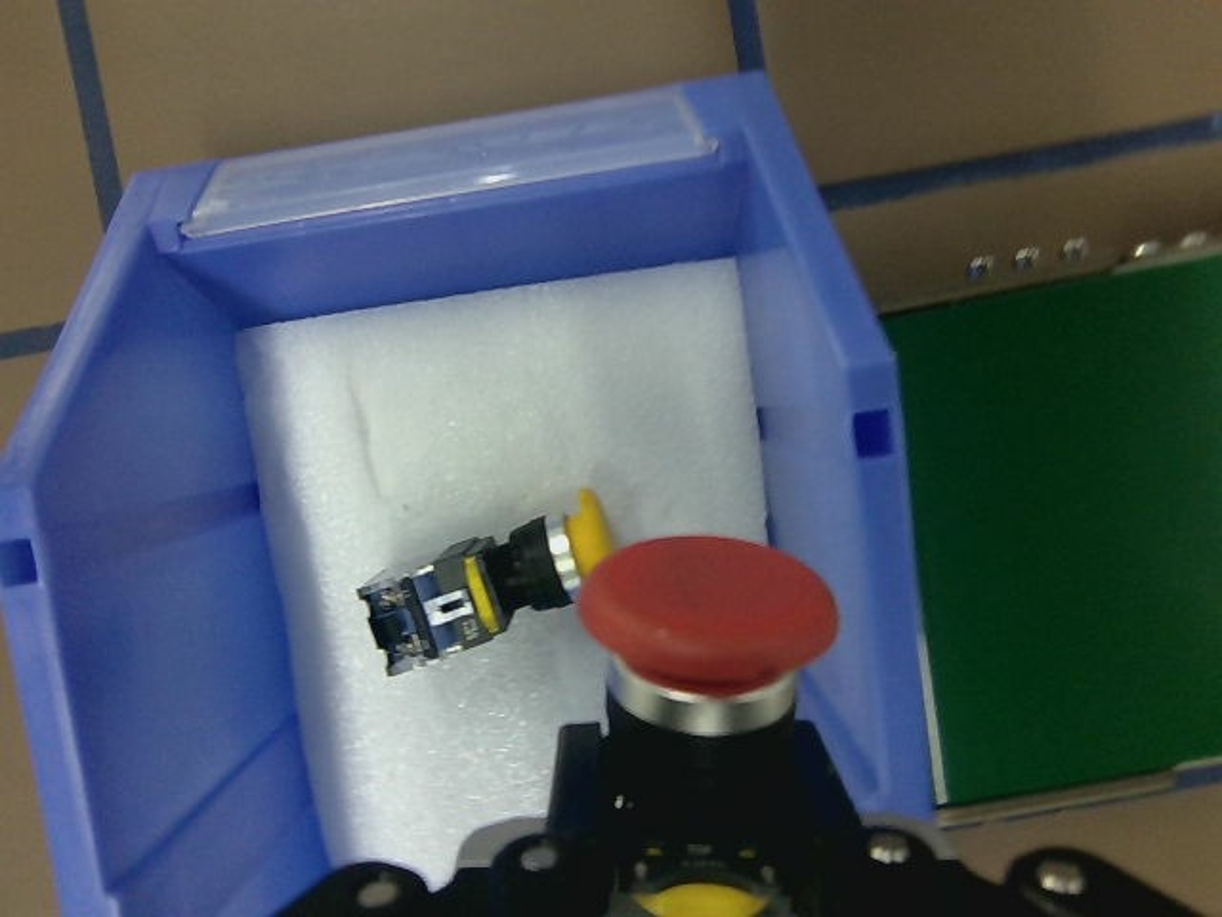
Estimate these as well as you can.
**From the camera's point of view, is the blue bin or the red-capped button farther away?**
blue bin

**distance the blue bin at <142, 600> and the red-capped button at <707, 616>
I need it in centimeters. Just the number.**
17.2

**The red-capped button width? I need it in centimeters. Just the number.**
3.9

